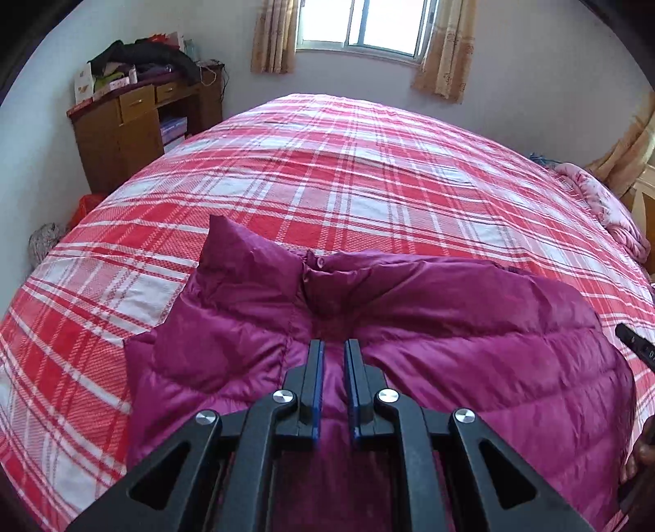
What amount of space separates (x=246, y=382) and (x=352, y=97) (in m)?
2.049

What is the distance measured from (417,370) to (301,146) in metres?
0.393

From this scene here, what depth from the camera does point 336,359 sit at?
13.2 centimetres

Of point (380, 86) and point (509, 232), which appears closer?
point (509, 232)

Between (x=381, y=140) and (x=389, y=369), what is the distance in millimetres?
507

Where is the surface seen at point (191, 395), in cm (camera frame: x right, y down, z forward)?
(-7.0, 5.8, 10.6)

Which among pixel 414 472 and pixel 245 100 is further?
pixel 245 100

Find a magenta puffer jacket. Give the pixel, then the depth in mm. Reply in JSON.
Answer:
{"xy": [450, 335], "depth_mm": 139}

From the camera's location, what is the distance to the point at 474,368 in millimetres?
124

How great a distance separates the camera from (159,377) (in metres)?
0.107

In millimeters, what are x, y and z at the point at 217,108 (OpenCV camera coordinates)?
(-922, -1424, 1584)

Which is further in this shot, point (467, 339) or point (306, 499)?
point (467, 339)

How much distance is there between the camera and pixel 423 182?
1.158 feet

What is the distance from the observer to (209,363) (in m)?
0.118

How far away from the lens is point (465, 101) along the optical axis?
1.346 meters

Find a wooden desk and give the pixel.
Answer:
[131, 122]

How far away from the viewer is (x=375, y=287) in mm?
144

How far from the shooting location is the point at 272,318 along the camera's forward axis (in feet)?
0.449

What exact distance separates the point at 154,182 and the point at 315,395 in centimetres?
36.4
